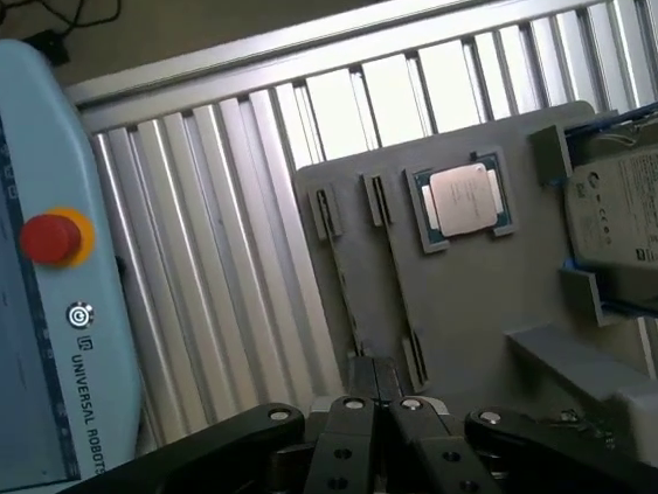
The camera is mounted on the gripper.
what is distance of the point at <129, 180> to the camera
Give it in centimeters. Leave out the unit.

32.4

Not the pixel distance, the real one: how far is the point at <514, 402> from the point at <129, 180>? Give it in centimeters. Leave out the unit.

31.1

what is distance of the point at <130, 37> to the camera
Give it in centimeters. Leave out the unit.

114.6

